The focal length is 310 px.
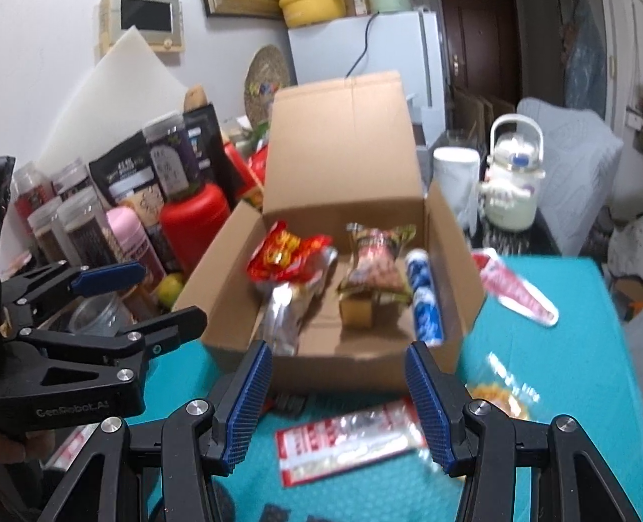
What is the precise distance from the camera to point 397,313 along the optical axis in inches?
14.00

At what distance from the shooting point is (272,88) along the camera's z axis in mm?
693

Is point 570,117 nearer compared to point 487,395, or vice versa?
point 487,395

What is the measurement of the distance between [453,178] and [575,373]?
0.337m

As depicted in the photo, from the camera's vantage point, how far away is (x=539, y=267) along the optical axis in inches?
13.86

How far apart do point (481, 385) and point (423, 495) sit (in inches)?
4.48

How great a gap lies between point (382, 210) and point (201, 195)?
24.6 cm

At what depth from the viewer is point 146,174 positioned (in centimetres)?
42.0

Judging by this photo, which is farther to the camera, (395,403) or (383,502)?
(395,403)

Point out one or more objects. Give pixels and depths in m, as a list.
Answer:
- pink-red packet (516, 292): 0.328 m
- white kettle (513, 184): 0.404 m
- blue tube (423, 297): 0.330 m
- brown cereal bag (378, 269): 0.301 m
- red-and-white packet (350, 439): 0.238 m
- red snack bag (288, 251): 0.390 m

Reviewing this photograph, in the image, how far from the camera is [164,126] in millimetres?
319

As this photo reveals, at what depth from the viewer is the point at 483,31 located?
7.985 feet

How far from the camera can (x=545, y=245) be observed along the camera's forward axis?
0.415 meters

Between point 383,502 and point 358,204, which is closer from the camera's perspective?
point 383,502

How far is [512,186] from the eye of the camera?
40.3 centimetres

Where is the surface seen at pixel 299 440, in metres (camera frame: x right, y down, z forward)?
(-0.022, 0.163, 0.248)

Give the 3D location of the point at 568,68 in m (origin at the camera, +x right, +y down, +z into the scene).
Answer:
(1.546, -1.250, 1.190)

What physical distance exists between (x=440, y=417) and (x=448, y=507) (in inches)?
7.75
